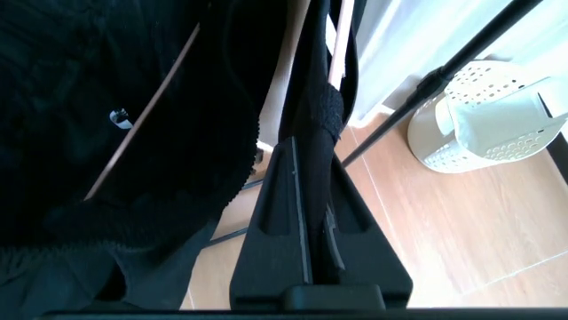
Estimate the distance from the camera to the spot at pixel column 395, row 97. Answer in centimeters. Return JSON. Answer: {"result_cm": 112.2}
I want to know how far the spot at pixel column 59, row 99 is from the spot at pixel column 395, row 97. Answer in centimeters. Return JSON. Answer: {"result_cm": 114.0}
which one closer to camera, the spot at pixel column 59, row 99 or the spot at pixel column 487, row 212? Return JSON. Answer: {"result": "spot at pixel column 59, row 99"}
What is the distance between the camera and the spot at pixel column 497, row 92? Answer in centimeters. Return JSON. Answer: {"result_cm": 109.3}
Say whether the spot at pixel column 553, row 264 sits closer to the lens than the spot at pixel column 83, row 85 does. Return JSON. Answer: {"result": false}
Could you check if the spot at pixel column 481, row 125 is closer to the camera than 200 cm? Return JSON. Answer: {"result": true}
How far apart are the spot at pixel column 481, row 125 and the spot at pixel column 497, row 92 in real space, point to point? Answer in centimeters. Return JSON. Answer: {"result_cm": 14.3}
